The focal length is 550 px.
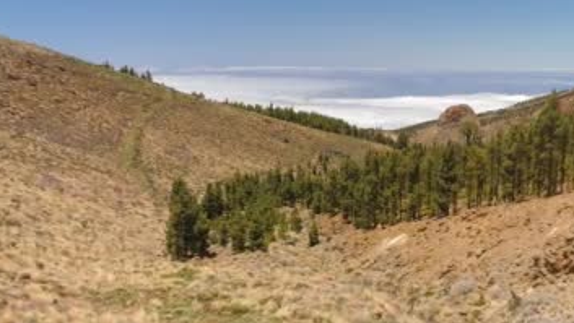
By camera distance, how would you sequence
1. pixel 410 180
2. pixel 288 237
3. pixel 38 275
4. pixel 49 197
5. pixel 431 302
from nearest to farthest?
pixel 38 275 < pixel 431 302 < pixel 49 197 < pixel 288 237 < pixel 410 180

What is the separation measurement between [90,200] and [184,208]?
13.6 meters

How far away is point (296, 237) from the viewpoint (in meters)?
63.4

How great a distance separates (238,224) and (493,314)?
34784 millimetres

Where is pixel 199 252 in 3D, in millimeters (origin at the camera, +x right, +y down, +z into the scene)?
(-8438, 8900, 53493)

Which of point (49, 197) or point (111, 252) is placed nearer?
point (111, 252)

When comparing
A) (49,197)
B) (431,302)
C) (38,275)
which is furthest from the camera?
(49,197)

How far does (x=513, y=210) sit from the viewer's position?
39305mm

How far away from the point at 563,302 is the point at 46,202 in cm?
4220

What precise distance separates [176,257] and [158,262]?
31.7 feet

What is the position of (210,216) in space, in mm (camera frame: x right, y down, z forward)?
(-9784, 7246, 71529)

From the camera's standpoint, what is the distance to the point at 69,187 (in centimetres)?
6081

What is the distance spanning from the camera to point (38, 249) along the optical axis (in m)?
30.8

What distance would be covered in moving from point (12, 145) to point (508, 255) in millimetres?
58976

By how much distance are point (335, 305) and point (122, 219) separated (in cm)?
3806

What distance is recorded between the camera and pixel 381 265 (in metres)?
42.3

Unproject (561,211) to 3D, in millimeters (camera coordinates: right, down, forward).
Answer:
(17747, 3258, 34144)

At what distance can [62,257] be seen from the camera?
1215 inches

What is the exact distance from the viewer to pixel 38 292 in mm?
20620

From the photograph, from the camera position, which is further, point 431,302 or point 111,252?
point 111,252

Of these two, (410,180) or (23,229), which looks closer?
(23,229)

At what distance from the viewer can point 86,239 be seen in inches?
1595

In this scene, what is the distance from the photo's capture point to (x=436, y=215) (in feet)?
213
